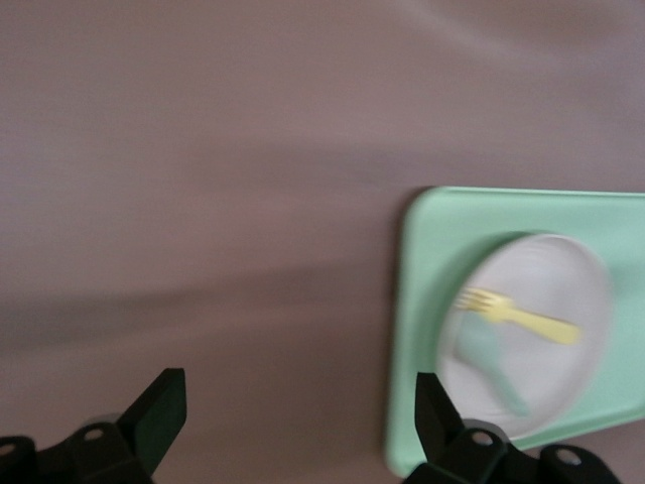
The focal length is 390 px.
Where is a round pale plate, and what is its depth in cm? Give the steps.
Location: (551, 276)
Edge pixels: (485, 419), (570, 238)
Span in pixels = sqrt((570 - 485)**2 + (419 - 238)**2) = 200 px
True span ~ 18.7 cm
Distance = focal length * true span / span in pixels = 390 * 18.7 / 200 = 36.5 cm
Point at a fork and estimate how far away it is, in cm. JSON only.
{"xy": [496, 307], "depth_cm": 34.6}
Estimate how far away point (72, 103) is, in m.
0.226
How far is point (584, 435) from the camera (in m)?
0.431
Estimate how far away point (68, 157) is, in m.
0.231
